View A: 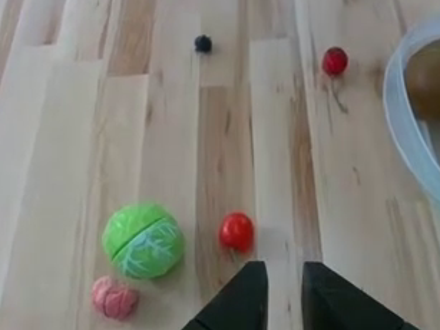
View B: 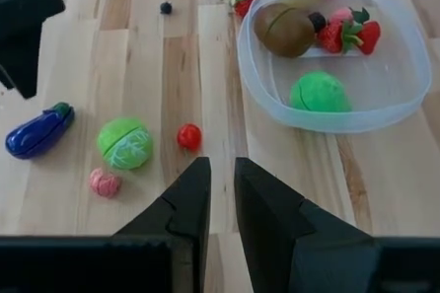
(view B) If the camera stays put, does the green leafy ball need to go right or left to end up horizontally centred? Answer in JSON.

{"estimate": "right"}

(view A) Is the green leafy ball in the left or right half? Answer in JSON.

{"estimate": "left"}

